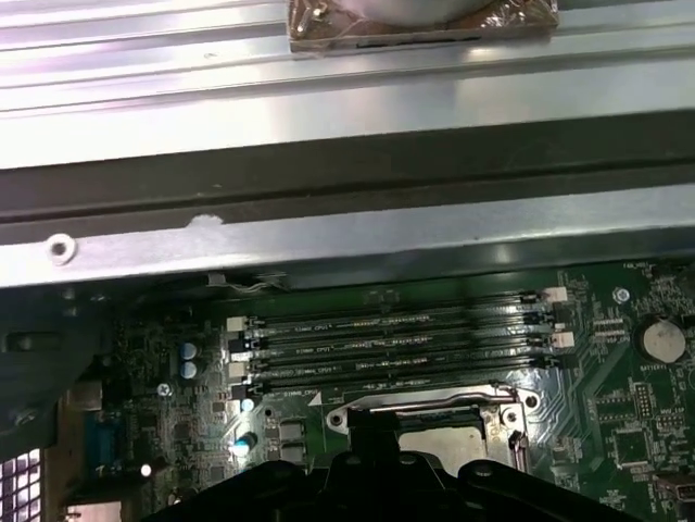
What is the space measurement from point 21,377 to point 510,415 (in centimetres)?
19.6

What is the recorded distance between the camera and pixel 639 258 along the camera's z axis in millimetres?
214

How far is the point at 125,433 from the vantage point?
20.8 centimetres

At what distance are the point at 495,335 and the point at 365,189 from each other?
0.166 m

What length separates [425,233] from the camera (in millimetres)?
67

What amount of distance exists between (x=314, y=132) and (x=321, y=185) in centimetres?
19.3

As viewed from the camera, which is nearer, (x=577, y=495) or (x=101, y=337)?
(x=577, y=495)

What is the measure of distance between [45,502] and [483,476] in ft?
0.568

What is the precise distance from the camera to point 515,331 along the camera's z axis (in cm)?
21.0

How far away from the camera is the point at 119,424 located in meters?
0.207

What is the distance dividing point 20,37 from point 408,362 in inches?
11.53

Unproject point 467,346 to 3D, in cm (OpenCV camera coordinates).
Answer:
(5.9, 3.9, 21.0)

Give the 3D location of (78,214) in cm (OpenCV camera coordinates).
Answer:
(-4.2, -0.8, 6.7)

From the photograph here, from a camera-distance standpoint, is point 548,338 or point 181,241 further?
point 548,338

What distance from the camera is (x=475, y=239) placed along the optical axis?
6.7 centimetres

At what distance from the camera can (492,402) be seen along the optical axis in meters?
0.203

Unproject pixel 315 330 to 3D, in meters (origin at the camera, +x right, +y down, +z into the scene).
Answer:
(-0.016, 0.031, 0.213)

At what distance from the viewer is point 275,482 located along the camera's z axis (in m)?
0.102

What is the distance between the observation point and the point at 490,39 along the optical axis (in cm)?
25.8

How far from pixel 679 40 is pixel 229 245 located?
1.024 ft

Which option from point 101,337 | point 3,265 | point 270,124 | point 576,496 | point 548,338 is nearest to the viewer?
point 3,265

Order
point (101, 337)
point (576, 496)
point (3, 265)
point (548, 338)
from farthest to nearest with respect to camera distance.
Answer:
point (548, 338)
point (101, 337)
point (576, 496)
point (3, 265)

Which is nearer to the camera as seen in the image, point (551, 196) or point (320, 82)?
point (551, 196)
